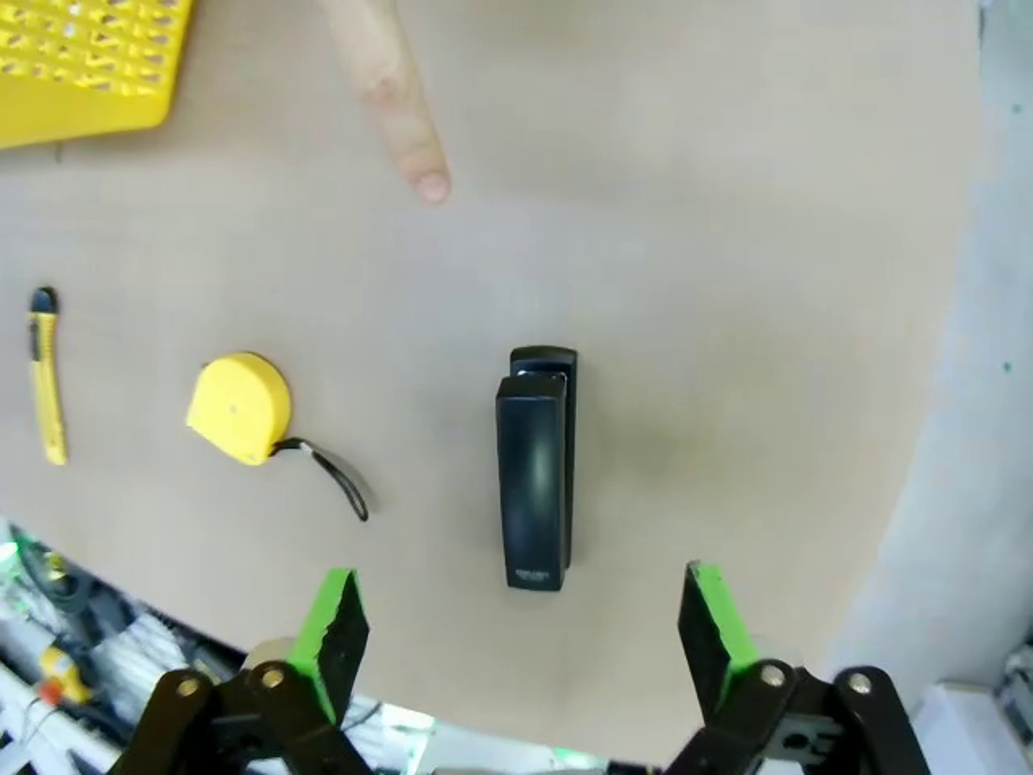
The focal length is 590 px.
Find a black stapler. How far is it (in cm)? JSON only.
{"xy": [536, 469], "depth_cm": 24.9}
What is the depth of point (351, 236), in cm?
29.1
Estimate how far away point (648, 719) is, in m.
0.336
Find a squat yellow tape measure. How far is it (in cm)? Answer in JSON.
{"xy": [241, 410], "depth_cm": 30.5}
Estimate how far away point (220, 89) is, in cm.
28.1
